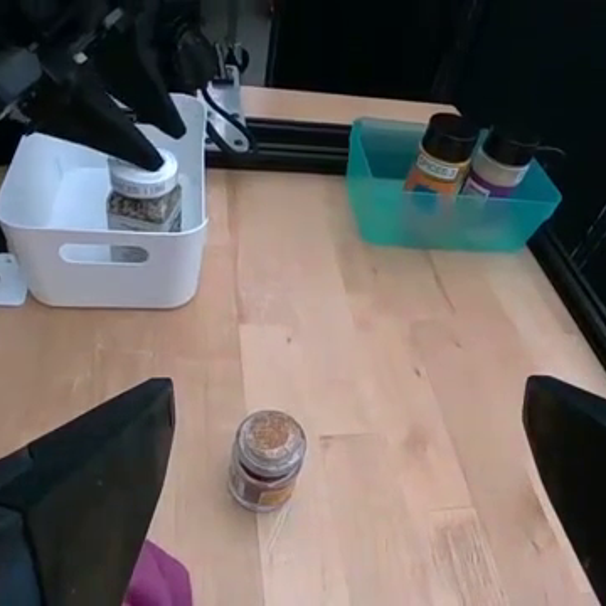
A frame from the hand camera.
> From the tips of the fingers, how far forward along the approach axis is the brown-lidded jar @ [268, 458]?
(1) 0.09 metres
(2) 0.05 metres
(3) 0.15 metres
(3) 0.15 metres
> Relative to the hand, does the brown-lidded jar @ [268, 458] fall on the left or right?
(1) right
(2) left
(2) left
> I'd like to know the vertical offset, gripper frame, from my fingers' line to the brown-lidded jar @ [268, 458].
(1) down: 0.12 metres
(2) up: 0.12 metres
(1) down: 0.12 metres
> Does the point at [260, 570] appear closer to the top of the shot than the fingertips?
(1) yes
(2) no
(2) no
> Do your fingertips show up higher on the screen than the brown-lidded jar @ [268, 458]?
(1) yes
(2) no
(1) yes
